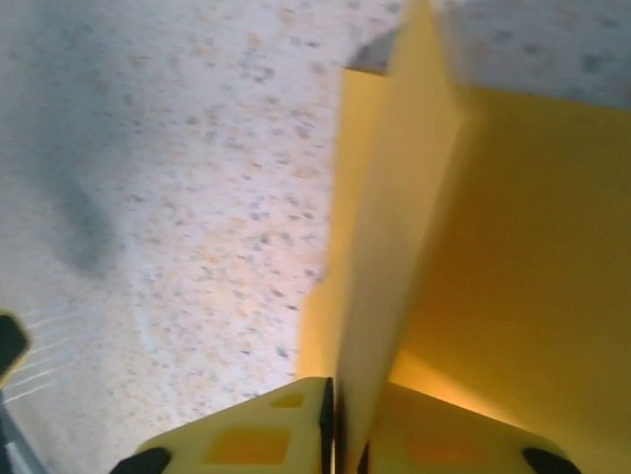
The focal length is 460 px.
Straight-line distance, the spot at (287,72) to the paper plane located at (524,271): 72 mm.
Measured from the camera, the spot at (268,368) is 148 mm away.
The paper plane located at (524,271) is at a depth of 78 mm.
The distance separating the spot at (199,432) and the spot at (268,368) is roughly 81 mm.
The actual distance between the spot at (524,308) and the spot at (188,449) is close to 59 mm.
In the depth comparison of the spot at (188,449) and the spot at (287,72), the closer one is the spot at (188,449).
